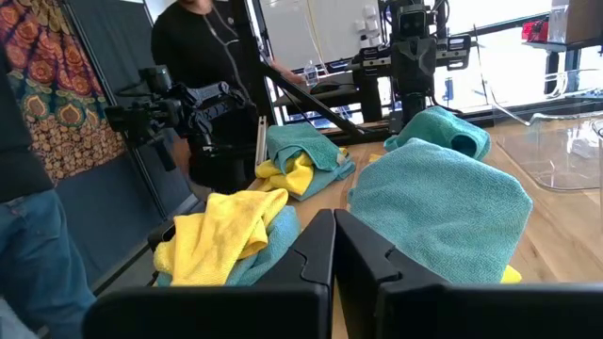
<question>Based on the image, should the gripper go left or right to retreat from the yellow towel at pixel 220,235?
1: right
2: left</question>
<answer>1</answer>
<question>Moving the yellow towel at pixel 220,235 horizontally to reach the blue towel at pixel 447,206: right or left?
1: right
2: left</question>
<answer>1</answer>
<question>do the fingertips overshoot the yellow towel at pixel 220,235 when the gripper goes 300 millimeters forward?
1: Yes
2: No</question>
<answer>1</answer>
<question>As seen in this image, should the gripper go up or down to move away from the yellow towel at pixel 220,235?
1: down
2: up</question>
<answer>2</answer>
